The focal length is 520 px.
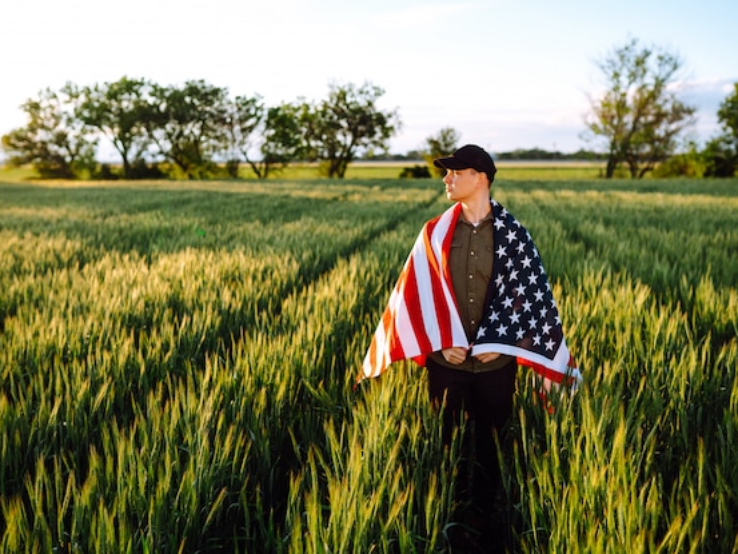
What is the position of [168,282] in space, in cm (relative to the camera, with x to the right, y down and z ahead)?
(-175, 5, 451)

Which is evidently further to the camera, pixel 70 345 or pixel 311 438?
pixel 70 345

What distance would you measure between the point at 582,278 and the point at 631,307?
1655 mm

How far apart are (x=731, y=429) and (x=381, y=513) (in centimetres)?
130

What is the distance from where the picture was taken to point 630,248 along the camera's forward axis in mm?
6666

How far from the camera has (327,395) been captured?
2.37 metres

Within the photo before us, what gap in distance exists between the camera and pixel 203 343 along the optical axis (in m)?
3.29

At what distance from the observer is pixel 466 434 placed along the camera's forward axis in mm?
2332

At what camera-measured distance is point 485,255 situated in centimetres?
219

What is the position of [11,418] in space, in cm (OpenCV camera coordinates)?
(-139, 55, 200)

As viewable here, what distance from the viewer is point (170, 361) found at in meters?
2.85

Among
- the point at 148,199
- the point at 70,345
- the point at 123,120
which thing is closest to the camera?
the point at 70,345

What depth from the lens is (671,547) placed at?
135 centimetres

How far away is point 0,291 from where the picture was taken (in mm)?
4350

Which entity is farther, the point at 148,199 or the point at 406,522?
the point at 148,199

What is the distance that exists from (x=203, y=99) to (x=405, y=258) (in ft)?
198

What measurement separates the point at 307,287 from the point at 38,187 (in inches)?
1418

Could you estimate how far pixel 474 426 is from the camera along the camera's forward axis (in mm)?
2254

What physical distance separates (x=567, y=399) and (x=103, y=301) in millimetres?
3281

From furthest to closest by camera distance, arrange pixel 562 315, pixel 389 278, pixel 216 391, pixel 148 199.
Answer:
pixel 148 199
pixel 389 278
pixel 562 315
pixel 216 391

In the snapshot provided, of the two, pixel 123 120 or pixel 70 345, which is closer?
pixel 70 345

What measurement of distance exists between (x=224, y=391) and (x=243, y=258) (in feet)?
11.6

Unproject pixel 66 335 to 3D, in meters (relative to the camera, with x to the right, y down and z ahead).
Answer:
(-1.77, 0.34, 3.00)
